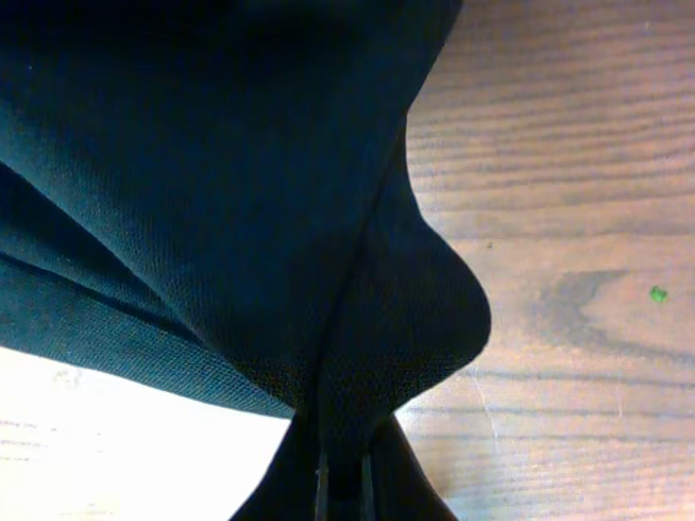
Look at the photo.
What's nearer the camera in this picture, the surface at (552, 167) or the surface at (19, 119)?
Answer:
The surface at (19, 119)
Distance of the surface at (378, 478) from the lens? Roughly is fine.
Answer:
6 cm
Give an estimate of the distance between the surface at (510, 146) and the surface at (171, 159). Roughly is fine.
Answer:
12 cm
I need to know if the surface at (474, 96) is closer than 10 cm to the camera.
Answer:
No
What distance is the surface at (171, 159) from the camera at? Roughly is fine.
Answer:
15 cm
What's the camera's distance to the surface at (561, 155)? Roughly is fine.
Answer:
18 cm
What's the range from the camera to the surface at (510, 146)? Roughly is fine.
Answer:
18 cm
distance from the surface at (552, 167) to the surface at (378, 478)? Roughly is fine.
Answer:
15 cm
